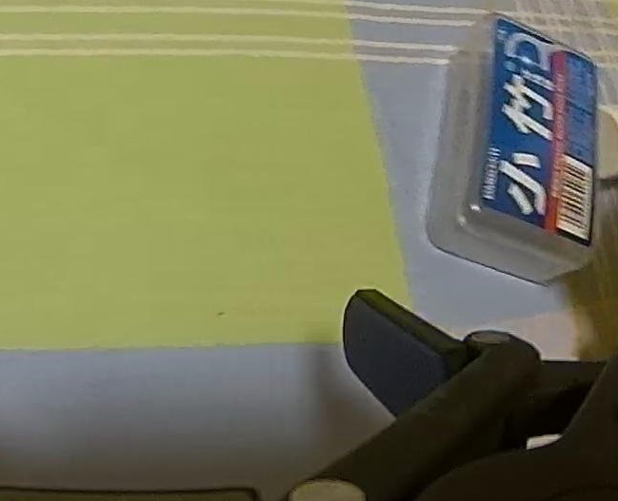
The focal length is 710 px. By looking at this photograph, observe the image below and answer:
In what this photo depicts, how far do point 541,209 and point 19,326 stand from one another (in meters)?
0.164

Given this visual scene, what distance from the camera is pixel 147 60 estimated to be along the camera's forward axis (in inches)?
8.95

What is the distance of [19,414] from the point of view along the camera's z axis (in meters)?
0.188

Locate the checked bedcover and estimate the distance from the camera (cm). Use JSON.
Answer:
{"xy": [138, 141], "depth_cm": 21.9}

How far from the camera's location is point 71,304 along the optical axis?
7.88 inches

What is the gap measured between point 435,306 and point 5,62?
165 mm

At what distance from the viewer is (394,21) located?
264 mm

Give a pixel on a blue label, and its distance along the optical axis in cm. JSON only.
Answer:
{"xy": [522, 158], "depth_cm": 22.5}

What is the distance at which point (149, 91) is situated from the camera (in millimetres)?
225

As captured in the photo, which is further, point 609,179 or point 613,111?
point 609,179

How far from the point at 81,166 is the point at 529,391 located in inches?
6.30

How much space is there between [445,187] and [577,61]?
0.074 m

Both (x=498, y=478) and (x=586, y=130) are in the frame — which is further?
(x=586, y=130)

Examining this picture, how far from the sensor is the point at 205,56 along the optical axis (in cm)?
23.4

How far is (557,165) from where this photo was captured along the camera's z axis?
0.229 meters

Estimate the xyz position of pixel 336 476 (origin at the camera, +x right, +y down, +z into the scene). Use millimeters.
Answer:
(4, 24, 73)

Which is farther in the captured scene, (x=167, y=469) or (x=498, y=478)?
(x=167, y=469)

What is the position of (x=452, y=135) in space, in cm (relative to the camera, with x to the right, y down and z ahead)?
(5.1, -3.8, 24.3)

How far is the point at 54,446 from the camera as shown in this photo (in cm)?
19.0
